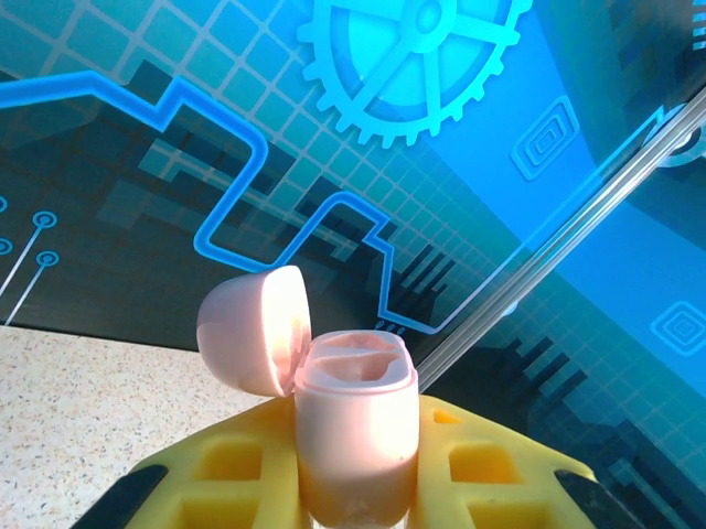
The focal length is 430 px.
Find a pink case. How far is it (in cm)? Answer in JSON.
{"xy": [355, 413], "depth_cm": 6.1}
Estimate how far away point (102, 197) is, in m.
0.387
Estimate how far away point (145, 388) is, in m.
0.470
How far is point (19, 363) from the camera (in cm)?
39.4
